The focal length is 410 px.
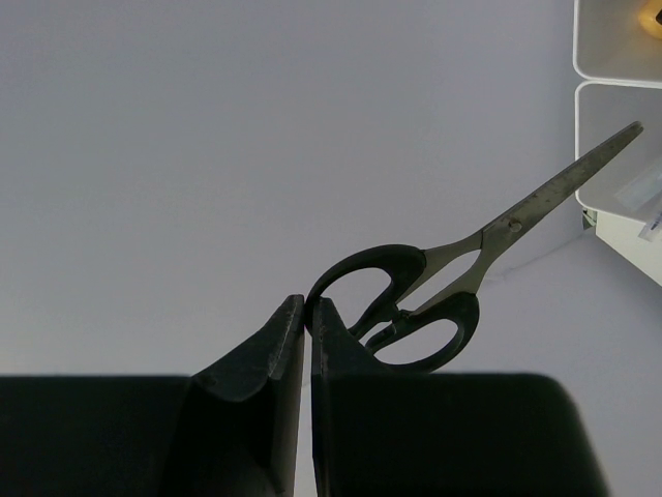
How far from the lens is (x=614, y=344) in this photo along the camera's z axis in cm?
47.2

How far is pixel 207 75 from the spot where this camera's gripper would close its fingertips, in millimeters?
232

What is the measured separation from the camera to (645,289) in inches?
19.36

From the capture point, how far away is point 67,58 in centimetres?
26.8

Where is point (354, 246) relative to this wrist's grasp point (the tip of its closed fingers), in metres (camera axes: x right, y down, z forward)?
(0.037, -0.026, 0.314)

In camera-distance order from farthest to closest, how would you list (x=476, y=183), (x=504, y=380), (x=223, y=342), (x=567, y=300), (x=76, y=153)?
1. (x=567, y=300)
2. (x=223, y=342)
3. (x=476, y=183)
4. (x=76, y=153)
5. (x=504, y=380)

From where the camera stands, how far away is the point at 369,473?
0.097 feet

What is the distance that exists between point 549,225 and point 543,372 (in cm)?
19.8

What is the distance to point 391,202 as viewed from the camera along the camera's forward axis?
439 mm

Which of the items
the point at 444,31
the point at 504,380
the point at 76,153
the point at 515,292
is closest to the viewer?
the point at 504,380

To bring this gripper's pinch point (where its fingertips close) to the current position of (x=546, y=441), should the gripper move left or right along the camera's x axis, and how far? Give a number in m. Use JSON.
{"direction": "right", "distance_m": 0.023}

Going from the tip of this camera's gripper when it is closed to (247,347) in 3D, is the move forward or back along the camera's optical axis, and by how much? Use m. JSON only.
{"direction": "back", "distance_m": 0.057}

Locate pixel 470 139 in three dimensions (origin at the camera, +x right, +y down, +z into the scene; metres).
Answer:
(0.149, -0.120, 0.418)

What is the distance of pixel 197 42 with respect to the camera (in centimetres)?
28.7

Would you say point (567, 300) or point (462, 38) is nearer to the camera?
point (462, 38)

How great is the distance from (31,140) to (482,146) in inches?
16.02

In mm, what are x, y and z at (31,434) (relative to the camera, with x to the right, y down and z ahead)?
(-23, 14, 31)

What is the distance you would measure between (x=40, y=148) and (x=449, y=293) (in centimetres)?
31.1

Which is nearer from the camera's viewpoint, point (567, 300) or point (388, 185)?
point (388, 185)

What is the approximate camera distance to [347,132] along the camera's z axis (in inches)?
14.54

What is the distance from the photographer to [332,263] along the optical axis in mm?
468

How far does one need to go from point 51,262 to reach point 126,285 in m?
0.067

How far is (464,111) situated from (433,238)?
159 mm

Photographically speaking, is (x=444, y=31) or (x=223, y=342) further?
(x=223, y=342)

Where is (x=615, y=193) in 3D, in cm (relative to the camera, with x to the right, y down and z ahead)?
(18.0, -3.9, 24.9)

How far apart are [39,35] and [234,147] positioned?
14.5 cm

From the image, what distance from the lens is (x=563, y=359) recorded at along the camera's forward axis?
1.589ft
